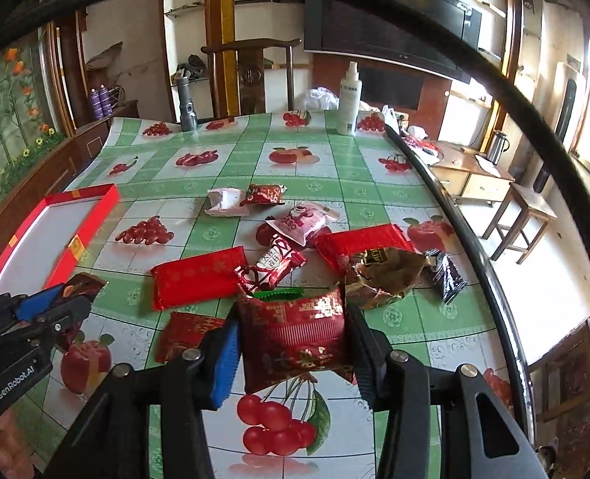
Tell me how far into the scene the white spray bottle @ (x=349, y=101) sits, measured from the camera.
[A] 45.6 cm
[B] 24.2 cm
Answer:
[A] 45.6 cm
Say the depth of the grey flashlight @ (x=188, y=105).
[A] 51.4 cm
[B] 15.2 cm
[C] 28.0 cm
Answer:
[A] 51.4 cm
What's the range from the camera to the surface at (x=295, y=156)?
[A] 42.8 cm
[B] 68.9 cm
Answer:
[A] 42.8 cm
Could you estimate how far the surface at (x=289, y=105) is from the camera?
[A] 32.5 cm
[B] 104.3 cm
[C] 47.9 cm
[D] 70.7 cm
Answer:
[B] 104.3 cm
